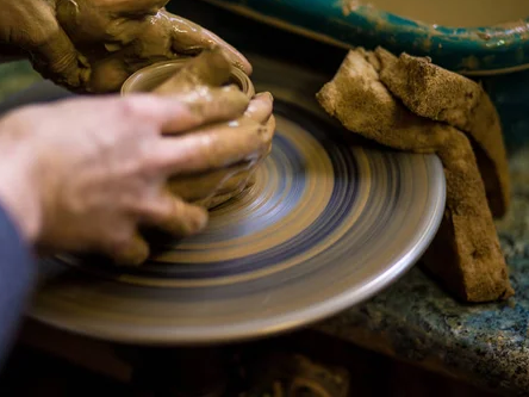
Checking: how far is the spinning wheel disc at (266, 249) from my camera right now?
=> 624 mm.
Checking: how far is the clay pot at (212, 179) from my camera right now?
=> 579 mm.
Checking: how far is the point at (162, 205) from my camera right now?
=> 554 mm.
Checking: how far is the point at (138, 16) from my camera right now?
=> 688 mm.
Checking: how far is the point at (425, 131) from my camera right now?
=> 703 mm.
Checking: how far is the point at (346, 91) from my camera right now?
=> 708 mm.
